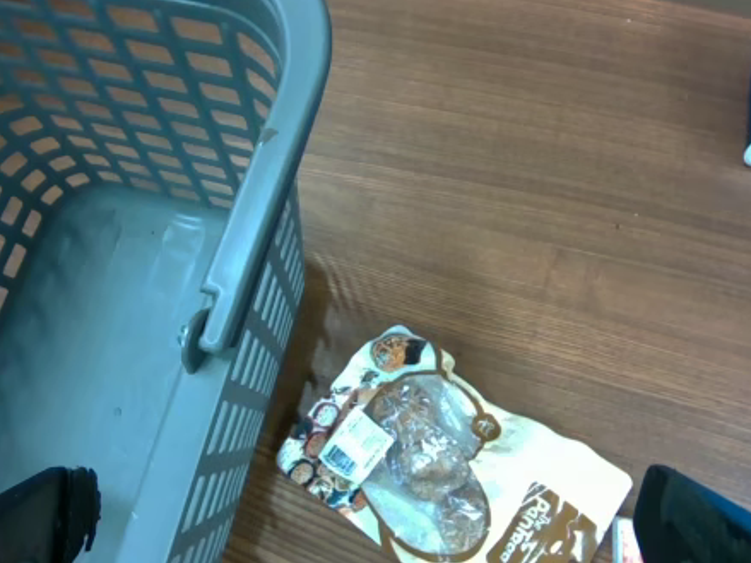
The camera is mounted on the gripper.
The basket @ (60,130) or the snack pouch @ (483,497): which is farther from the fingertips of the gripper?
basket

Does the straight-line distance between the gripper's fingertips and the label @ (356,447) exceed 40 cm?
no

